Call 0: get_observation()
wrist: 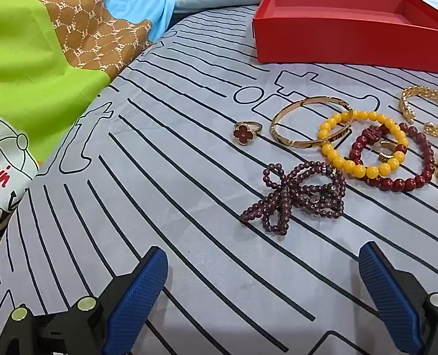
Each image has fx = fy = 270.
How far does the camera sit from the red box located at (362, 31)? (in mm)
196 mm
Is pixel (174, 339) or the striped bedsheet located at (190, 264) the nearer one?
pixel (174, 339)
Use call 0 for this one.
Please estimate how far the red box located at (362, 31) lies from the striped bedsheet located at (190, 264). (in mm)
238 mm
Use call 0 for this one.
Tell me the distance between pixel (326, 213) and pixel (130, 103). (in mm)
208 mm
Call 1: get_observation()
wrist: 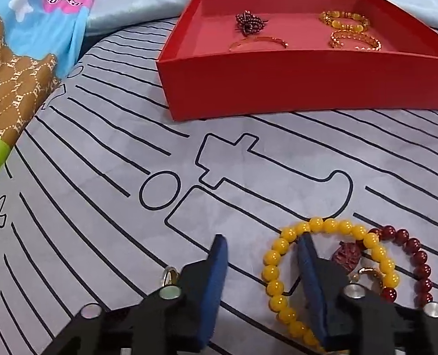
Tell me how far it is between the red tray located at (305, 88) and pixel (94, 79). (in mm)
222 mm
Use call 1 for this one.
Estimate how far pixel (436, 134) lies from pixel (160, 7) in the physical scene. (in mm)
371 mm
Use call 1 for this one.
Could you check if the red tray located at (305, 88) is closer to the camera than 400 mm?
yep
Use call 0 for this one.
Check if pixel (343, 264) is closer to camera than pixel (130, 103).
yep
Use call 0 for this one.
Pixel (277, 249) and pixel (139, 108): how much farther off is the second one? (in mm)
112 mm
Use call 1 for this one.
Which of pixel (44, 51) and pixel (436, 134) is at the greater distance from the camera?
pixel (44, 51)
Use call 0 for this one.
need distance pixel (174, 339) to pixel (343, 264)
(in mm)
89 mm
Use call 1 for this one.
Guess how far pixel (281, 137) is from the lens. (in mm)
169 mm
